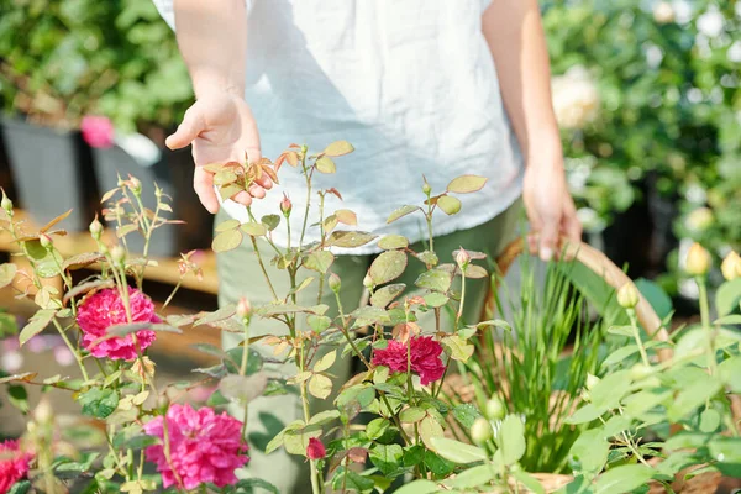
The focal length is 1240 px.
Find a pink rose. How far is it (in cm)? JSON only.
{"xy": [198, 447], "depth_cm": 108.7}
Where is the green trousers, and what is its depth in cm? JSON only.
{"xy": [352, 295], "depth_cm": 152.8}
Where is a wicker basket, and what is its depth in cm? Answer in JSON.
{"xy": [646, 322], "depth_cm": 154.7}
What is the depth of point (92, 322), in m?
1.20
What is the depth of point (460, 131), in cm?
151.0
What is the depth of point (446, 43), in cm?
149.8
